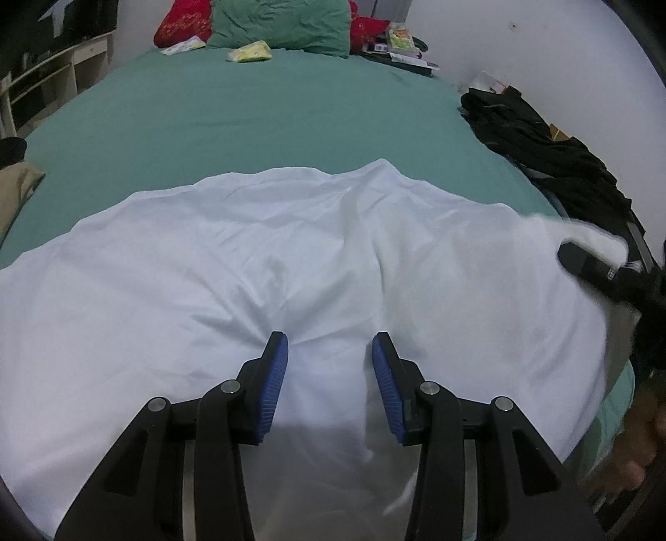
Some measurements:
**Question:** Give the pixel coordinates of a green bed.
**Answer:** (258, 112)

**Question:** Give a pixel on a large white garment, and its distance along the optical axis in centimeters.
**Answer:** (291, 266), 14.0 cm

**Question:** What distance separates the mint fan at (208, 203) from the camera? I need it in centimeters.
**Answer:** This image doesn't seem to have a mint fan in it.

